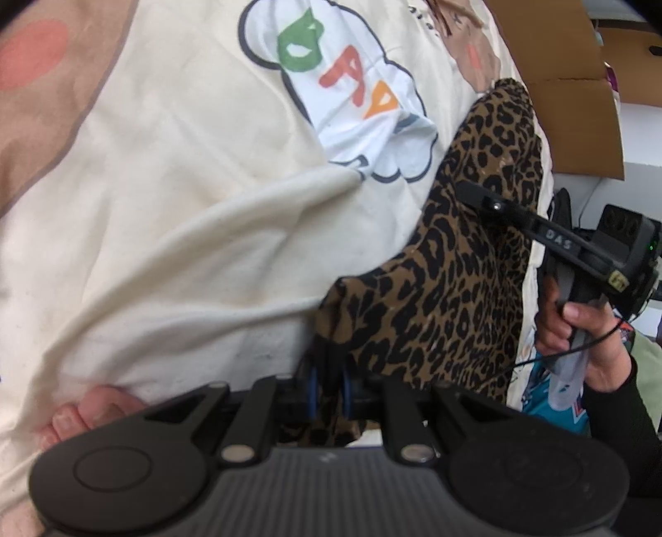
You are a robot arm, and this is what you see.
With the surface at (233, 156) as zero, what's the depth of the surface at (372, 72)? Reply in plain English.
Something like 4.3 centimetres.

Who is nearer to the camera, the surface at (227, 64) or the surface at (576, 201)? Reply in plain English.
It looks like the surface at (227, 64) is nearer.

The surface at (233, 156) to the surface at (170, 322), how far? Reply in plain English.
Looks like 6.6 centimetres.

Tell me how far it is between the surface at (372, 72) and the surface at (408, 334). Reply in plain English.
Straight line: 16.2 centimetres.

How far off is the surface at (377, 527) from the surface at (227, 64)? Reply in plain English.
About 14.9 centimetres, straight-line.

which one closer to camera, the surface at (377, 527) or the surface at (170, 322)? Reply in plain English.
That's the surface at (377, 527).

How far from the camera would you say the surface at (408, 334) is? Reply in plain English.
Roughly 18.3 centimetres.

